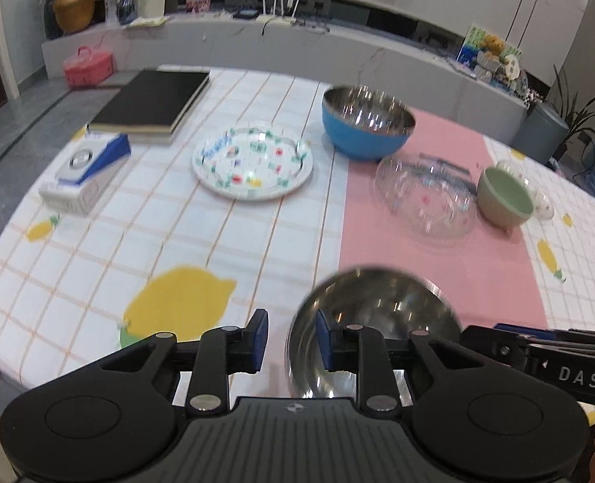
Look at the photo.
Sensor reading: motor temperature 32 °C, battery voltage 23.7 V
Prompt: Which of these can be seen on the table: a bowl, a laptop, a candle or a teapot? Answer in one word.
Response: Bowl

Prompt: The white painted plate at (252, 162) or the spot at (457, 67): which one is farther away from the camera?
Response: It's the spot at (457, 67).

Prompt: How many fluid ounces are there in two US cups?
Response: There are 16 US fluid ounces in two US cups.

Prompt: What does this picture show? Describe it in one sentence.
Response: A black robot gripper is above a table with a lemon-patterned checked cloth, holding bowls, plates, a black book and a small box.

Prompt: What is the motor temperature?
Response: 32 °C

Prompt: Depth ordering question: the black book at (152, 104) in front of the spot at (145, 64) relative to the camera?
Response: Yep.

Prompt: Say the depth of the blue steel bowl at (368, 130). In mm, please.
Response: Close to 329 millimeters.

